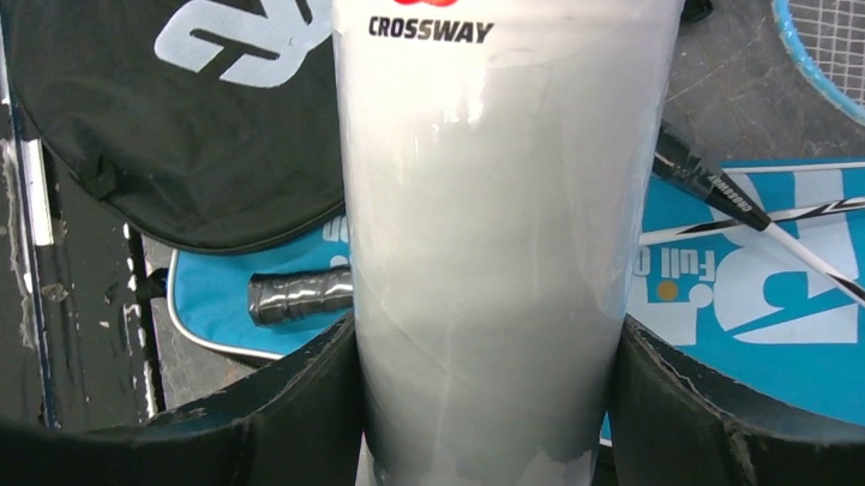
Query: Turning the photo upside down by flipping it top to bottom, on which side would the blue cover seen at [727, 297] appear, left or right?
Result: right
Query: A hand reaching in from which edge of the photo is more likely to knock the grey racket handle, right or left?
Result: left
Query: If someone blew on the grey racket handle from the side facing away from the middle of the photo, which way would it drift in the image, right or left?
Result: right
